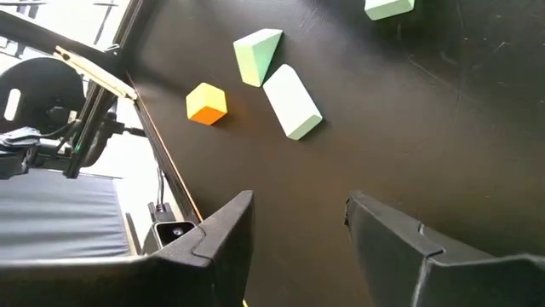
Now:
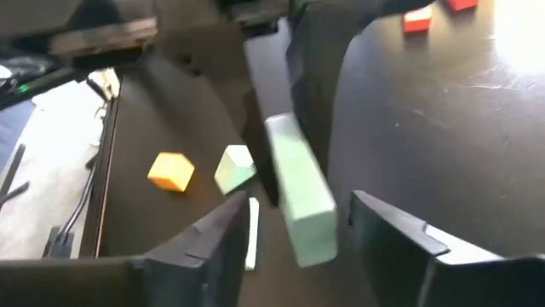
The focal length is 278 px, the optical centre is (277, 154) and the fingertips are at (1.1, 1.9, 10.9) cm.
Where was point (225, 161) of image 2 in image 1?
[241, 58]
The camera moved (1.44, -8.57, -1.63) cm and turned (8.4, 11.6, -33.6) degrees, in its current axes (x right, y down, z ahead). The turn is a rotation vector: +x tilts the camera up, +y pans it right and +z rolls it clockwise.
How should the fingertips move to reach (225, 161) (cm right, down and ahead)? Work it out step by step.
In image 1: (241, 58)
Lens distortion: small
Without the rotation = (241, 58) rotated by (-8.4, -11.6, 33.6) degrees = (236, 78)
Disparity in y = 78 - 161 = -83 px
Pixels from centre = 78 - 154 = -76 px
Depth = (focal length * move down - pixels from centre * move ahead) / disparity = (278 * (-8.57) - (-76) * (-1.63)) / (-83) = (-2382.46 - 123.88) / (-83) = -2506.34 / (-83) = 30.2 cm
Right of the camera = (x - centre x) * depth / focal length = (225 - 277) * 30.2 / 278 = -5.6 cm
Down from the camera = (y - centre y) * depth / focal length = (161 - 154) * 30.2 / 278 = 0.8 cm
Offset = (right, down, depth) - fingertips = (-5.6, 0.8, 30.2) - (1.1, 1.9, 10.9) = (-6.7, -1.1, 19.3) cm
Is that point where the fingertips would close? no
